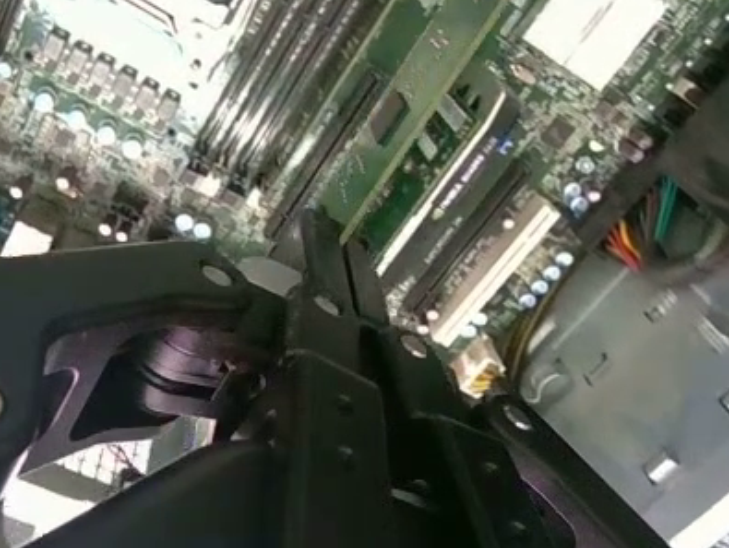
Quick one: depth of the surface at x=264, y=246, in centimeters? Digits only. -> 35.2
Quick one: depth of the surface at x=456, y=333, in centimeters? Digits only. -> 37.2
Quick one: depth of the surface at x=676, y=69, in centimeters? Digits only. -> 33.5
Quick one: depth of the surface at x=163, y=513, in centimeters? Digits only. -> 7.2
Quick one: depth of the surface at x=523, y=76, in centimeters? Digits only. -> 32.5
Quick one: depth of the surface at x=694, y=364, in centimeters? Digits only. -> 29.5
